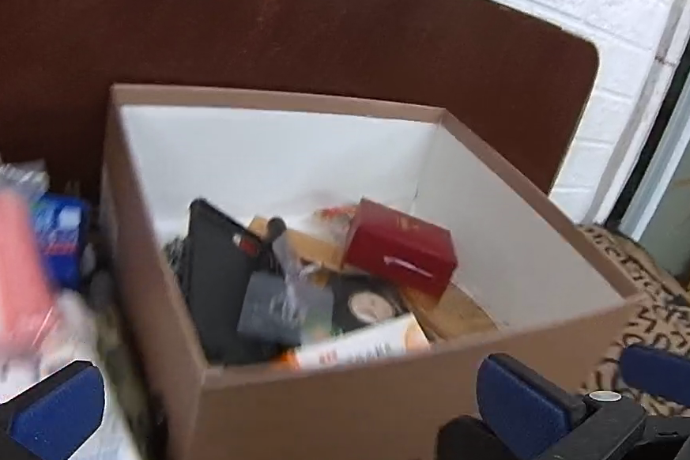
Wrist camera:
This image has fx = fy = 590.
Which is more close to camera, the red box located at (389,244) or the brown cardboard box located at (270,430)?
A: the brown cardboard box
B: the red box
A

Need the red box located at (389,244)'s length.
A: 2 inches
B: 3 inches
B

